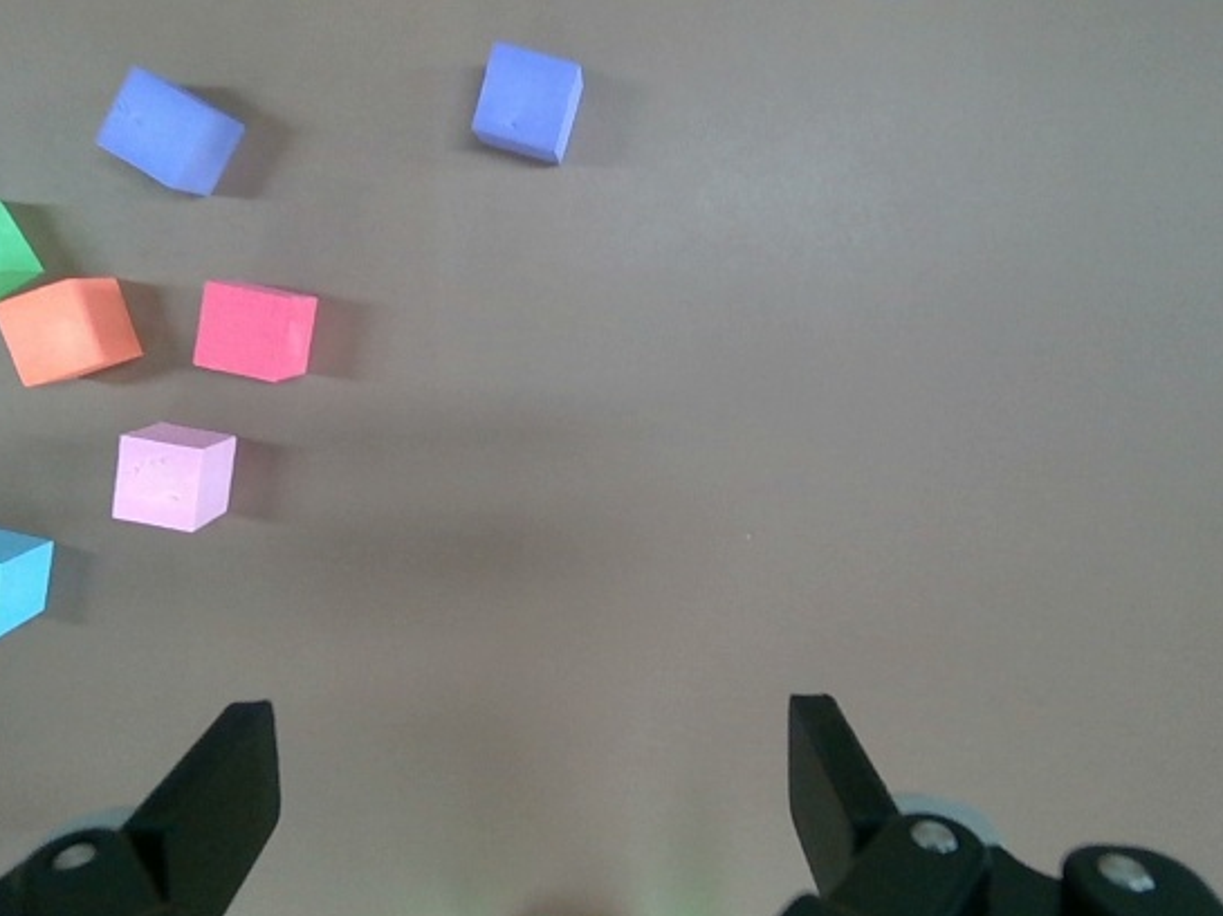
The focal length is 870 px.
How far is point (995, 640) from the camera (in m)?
0.679
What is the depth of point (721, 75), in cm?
62.9
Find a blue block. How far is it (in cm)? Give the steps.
Pixel: (160, 124)
Edges: (149, 174), (190, 94)
Apparent size = sqrt((190 - 149)**2 + (174 - 94)**2) = 90 px
Real size ~ 6.1 cm
Distance from the camera = focal length * real size / apparent size = 870 * 6.1 / 90 = 59.0 cm
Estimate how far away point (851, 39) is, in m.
0.623
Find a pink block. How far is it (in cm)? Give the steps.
Pixel: (173, 470)
Edges: (166, 526), (180, 426)
Apparent size = sqrt((180 - 166)**2 + (526 - 426)**2) = 101 px
Real size ~ 7.6 cm
Distance from the camera = focal length * real size / apparent size = 870 * 7.6 / 101 = 65.5 cm
